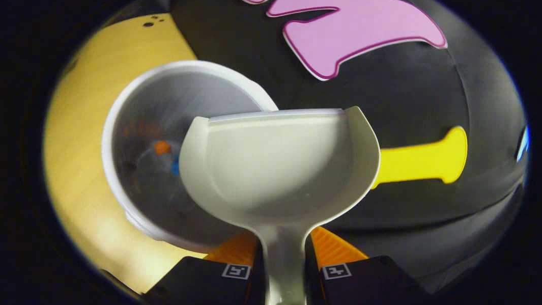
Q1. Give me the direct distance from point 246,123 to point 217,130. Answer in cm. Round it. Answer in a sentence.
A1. Measured point to point, point 246,123 and point 217,130 are 4 cm apart.

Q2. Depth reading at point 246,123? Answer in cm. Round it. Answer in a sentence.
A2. In this image, the depth of point 246,123 is roughly 18 cm.

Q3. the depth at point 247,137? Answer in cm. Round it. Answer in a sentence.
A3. The image puts point 247,137 at a depth of 18 cm.

